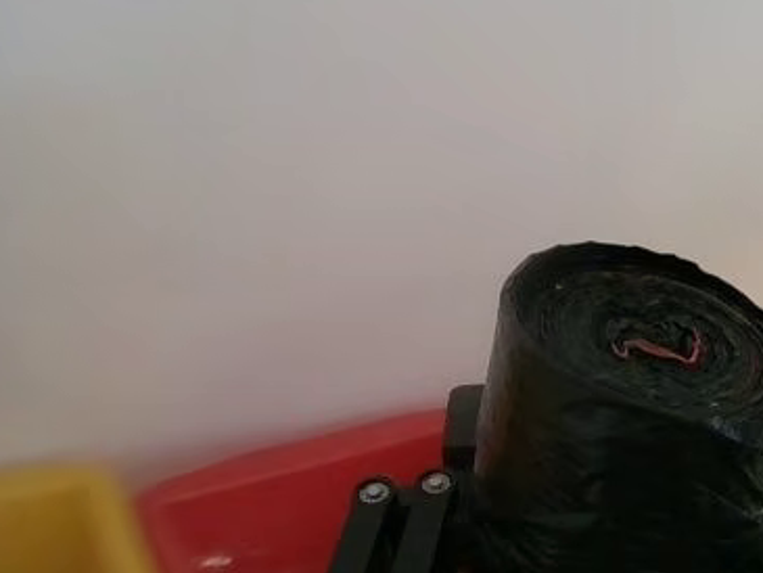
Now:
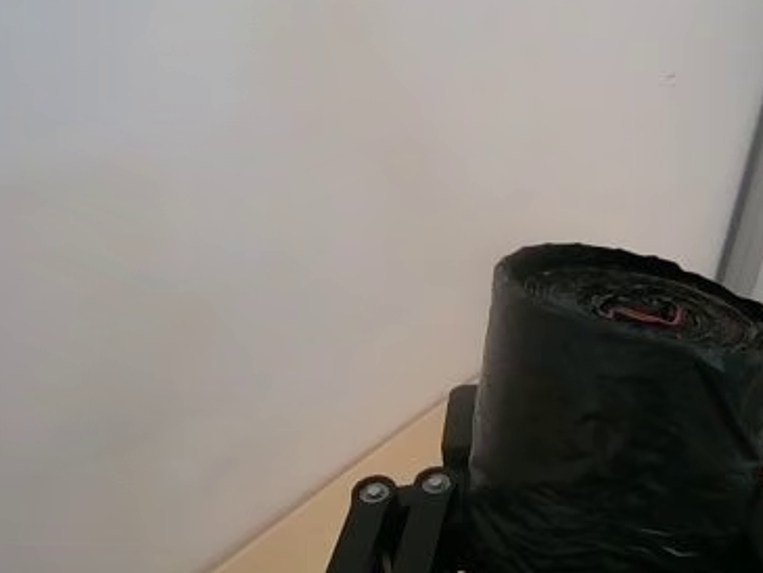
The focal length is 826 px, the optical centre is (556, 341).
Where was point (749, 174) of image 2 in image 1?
out of view
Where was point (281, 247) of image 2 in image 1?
[737, 157]
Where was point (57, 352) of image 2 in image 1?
[617, 163]
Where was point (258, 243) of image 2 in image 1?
[729, 147]
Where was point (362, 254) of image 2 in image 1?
out of view
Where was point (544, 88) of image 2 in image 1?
out of view
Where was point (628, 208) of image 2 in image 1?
out of view
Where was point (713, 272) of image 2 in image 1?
out of view
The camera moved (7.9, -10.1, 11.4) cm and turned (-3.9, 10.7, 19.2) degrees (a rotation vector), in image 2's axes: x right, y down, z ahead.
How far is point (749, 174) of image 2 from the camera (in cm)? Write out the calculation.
Match in image 1: out of view, so can't triangulate
Depth: about 84.4 cm
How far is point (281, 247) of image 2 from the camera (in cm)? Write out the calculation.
Match in image 1: (737, 157)
Lens distortion: small
With the camera's turn undone = (737, 157) rotated by (3.9, -10.7, -19.2) degrees = (505, 77)
Disparity in x = 505 - 281 = 224 px
Pixels from centre = 505 - 556 = -51 px
Depth = (focal length * move right - pixels from centre * move ahead) / disparity = (826 * 7.9 - (-51) * 11.4) / 224 = (6525.4 - (-581.4)) / 224 = 7106.8 / 224 = 31.7 cm
